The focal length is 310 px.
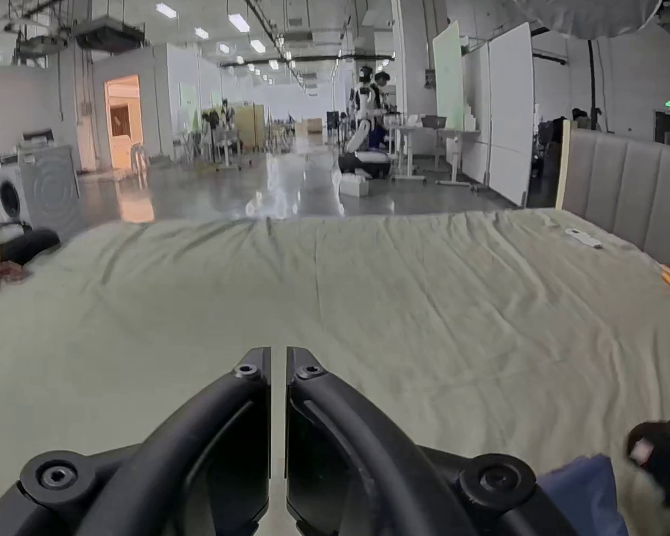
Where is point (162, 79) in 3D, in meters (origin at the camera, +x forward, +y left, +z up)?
(5.229, 3.753, 4.133)

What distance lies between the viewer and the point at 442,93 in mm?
3887

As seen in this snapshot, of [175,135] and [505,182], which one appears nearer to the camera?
[505,182]

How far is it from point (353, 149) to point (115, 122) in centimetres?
592.7

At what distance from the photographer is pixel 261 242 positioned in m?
0.868

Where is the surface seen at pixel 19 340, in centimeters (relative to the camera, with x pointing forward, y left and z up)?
(36.9, 57.6, -17.5)

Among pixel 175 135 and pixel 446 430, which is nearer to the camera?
pixel 446 430

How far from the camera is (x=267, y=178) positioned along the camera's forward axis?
4.347m

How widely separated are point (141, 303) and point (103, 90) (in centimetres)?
786.2

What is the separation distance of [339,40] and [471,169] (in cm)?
510.5

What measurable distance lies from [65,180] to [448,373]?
2799 mm

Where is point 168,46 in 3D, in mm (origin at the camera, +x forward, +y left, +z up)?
(4934, 3577, 4873)

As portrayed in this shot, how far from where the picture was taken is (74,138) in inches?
188.39

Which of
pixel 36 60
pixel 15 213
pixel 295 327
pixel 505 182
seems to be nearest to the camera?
pixel 295 327

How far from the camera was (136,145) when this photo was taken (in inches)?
203.56

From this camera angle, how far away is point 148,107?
544.2 cm

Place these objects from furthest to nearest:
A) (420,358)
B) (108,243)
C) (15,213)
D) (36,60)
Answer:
(36,60) > (15,213) > (108,243) > (420,358)

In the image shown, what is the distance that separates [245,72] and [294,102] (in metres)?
1.439

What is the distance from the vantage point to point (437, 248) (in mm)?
835

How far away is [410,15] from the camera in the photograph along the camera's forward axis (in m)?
4.531

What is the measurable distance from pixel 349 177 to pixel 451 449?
3.268 meters

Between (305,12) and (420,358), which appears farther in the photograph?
(305,12)

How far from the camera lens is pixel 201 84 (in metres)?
6.135
